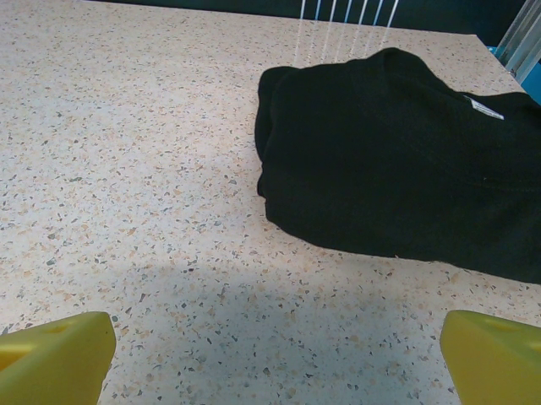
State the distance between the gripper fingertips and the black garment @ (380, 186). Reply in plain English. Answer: Measured at the fingertips, my distance to the black garment @ (380, 186) is 108 mm.
